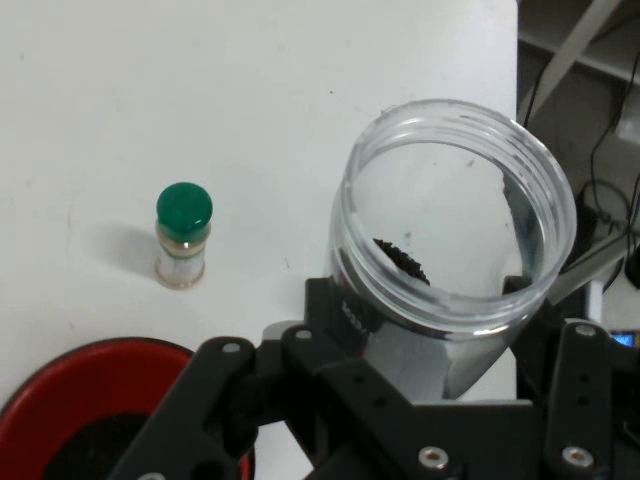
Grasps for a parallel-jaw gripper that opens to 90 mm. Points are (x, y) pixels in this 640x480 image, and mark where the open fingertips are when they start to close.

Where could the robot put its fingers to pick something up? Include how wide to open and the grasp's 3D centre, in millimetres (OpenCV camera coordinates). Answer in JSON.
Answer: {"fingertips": [[141, 223], [224, 229]], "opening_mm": 56, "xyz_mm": [-97, -9, 425]}

